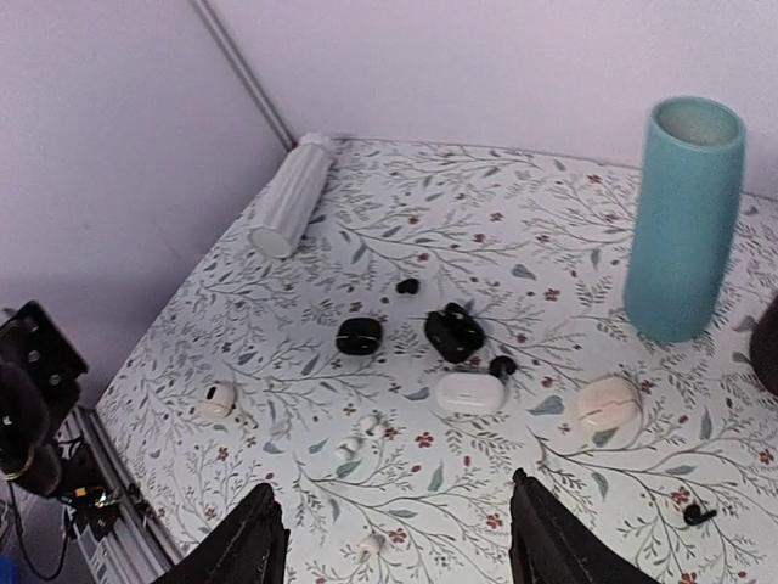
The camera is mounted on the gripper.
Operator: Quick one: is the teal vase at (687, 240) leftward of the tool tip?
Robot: Nope.
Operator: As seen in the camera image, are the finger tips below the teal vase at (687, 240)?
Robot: Yep.
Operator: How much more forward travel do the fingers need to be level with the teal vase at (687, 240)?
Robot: 17.0 cm.
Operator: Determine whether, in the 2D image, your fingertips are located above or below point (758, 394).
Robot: Below.
